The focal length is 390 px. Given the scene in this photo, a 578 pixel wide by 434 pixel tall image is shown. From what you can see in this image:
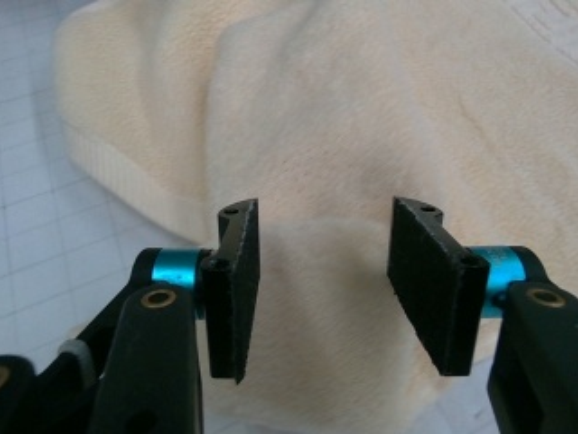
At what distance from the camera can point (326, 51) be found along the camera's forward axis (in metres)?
0.175

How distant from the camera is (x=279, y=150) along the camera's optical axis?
0.535ft

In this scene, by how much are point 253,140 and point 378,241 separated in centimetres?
6.8

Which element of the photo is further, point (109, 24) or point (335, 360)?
point (109, 24)

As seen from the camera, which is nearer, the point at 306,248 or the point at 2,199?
the point at 306,248

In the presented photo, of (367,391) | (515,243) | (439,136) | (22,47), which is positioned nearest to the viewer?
(367,391)

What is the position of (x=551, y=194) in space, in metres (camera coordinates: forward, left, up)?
(0.193, -0.129, 0.011)

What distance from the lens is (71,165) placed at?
0.205m

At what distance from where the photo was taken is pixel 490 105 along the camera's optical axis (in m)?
0.224

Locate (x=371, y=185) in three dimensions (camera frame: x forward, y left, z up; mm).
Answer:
(156, -33, 13)

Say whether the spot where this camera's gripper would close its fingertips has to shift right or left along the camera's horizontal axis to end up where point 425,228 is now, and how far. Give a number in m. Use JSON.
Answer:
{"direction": "right", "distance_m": 0.023}

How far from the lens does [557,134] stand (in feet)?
0.698

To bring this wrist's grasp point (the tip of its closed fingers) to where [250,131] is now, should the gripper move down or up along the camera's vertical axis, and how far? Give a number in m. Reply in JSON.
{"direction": "up", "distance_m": 0.044}

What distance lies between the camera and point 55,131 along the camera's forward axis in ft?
0.716

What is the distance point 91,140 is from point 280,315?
133 mm

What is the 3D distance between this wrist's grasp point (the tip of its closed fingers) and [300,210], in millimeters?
43

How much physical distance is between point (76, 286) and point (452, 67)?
240 millimetres

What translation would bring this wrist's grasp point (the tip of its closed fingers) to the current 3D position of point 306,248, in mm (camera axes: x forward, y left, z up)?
(33, 1, -5)

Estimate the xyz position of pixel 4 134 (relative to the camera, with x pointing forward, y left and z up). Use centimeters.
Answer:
(21.7, 15.9, 4.6)

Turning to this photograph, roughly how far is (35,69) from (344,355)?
0.257m

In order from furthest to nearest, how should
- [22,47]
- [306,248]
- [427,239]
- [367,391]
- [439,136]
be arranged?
1. [22,47]
2. [439,136]
3. [306,248]
4. [367,391]
5. [427,239]

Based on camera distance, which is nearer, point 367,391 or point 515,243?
point 367,391

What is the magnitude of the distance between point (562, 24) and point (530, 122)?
0.341ft

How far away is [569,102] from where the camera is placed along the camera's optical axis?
0.741 feet

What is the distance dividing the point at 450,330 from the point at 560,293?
0.065 ft

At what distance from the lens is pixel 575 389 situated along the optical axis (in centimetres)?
5.0

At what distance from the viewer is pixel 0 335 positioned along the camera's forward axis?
0.159 m
